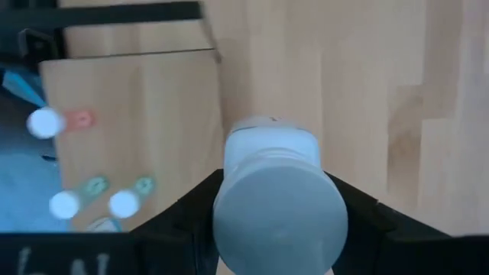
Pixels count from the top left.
Input: Does the width of the white cap at pixel 65,205 exceed 5 cm? (Y/N)
Output: N.
Input: Which has the larger depth value, the white bottle at pixel 280,217 or the white cap at pixel 65,205?
Output: The white cap.
